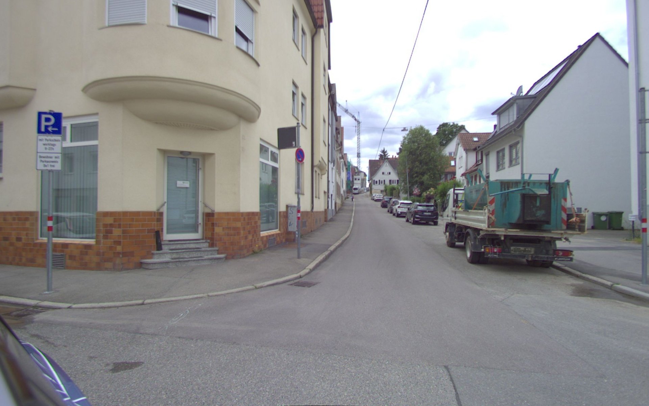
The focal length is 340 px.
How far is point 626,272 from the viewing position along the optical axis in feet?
24.2

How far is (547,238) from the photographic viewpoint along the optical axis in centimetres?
801

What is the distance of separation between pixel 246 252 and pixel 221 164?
7.91ft

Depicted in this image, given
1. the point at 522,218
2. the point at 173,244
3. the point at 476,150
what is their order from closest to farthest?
the point at 522,218 < the point at 173,244 < the point at 476,150

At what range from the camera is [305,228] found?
15737mm

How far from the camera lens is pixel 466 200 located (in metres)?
10.7

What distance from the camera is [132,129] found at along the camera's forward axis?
7.61 metres

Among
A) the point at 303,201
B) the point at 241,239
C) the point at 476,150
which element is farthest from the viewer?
the point at 476,150

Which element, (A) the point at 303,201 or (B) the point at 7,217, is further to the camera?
(A) the point at 303,201

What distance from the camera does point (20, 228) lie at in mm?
8385

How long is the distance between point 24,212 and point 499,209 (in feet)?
38.1

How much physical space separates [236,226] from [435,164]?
4159 centimetres

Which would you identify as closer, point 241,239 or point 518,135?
point 241,239

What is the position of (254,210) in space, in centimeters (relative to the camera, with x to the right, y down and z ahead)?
(-191, 24, 990)

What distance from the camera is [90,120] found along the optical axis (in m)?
7.83

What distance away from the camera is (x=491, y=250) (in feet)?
25.5

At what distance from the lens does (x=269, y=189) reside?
40.0 feet

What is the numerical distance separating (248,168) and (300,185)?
6154mm

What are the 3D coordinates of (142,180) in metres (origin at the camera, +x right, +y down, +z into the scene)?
(-4.05, -0.48, 7.71)

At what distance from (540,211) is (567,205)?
100 cm

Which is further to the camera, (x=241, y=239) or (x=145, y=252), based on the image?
(x=241, y=239)

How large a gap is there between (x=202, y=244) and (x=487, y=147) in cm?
2531

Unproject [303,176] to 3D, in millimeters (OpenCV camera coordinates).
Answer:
(-761, -1128, 15577)
